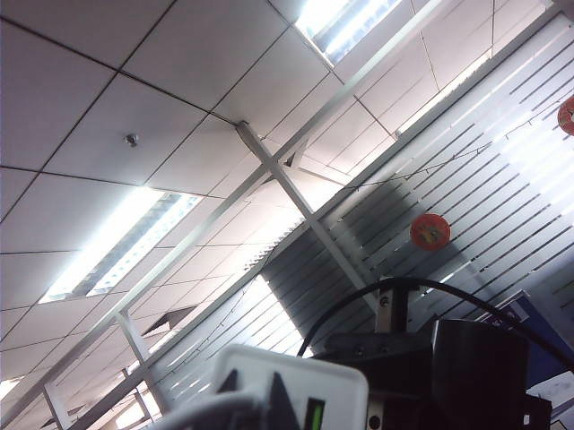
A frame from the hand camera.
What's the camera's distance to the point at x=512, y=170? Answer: 66.3 in
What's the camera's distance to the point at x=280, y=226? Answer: 141.9 in
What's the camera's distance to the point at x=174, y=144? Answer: 78.9 in
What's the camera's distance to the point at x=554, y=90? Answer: 64.7 in
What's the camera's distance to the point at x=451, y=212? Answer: 69.6 in
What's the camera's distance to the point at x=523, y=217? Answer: 65.1 in
